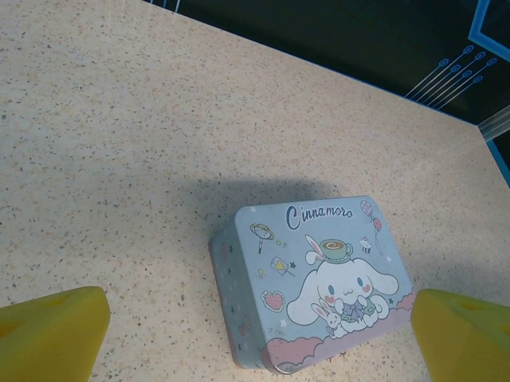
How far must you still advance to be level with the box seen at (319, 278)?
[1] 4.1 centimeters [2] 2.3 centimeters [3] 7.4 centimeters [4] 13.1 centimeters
[4] 13.1 centimeters
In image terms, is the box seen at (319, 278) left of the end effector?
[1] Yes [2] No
[2] No
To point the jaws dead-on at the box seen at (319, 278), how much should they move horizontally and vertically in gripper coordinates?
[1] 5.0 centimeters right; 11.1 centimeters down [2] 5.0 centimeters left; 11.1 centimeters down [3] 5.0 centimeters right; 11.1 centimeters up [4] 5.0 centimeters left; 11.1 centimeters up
[1] 5.0 centimeters right; 11.1 centimeters down
